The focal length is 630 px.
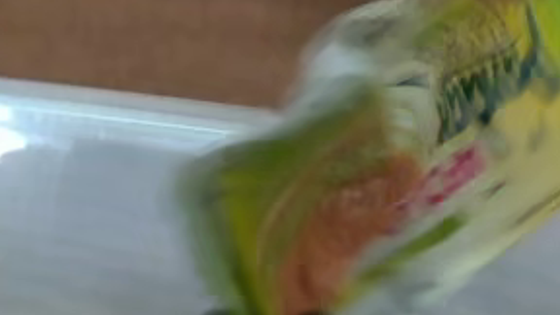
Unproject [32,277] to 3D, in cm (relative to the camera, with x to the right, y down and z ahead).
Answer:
(-11.0, 5.3, 27.9)

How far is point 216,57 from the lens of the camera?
0.28 meters

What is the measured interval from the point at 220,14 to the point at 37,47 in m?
0.09

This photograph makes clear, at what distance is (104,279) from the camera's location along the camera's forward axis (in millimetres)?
274

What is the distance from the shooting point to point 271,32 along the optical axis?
0.27 metres

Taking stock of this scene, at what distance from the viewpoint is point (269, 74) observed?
10.73 inches

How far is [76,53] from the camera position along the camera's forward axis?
0.937 ft

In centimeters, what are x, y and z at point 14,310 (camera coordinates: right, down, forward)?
(-11.8, 6.7, 28.0)

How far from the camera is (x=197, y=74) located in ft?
0.91

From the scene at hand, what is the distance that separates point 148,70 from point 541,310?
0.617 feet

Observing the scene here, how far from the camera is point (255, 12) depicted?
0.902 feet

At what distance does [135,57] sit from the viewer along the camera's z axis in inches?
11.09

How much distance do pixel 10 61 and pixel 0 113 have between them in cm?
2.6

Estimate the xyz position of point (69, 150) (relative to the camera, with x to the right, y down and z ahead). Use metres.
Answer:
(-0.094, -0.003, 0.279)

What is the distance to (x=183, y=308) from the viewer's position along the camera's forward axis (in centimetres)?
26.9

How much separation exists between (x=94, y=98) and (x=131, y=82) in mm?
18
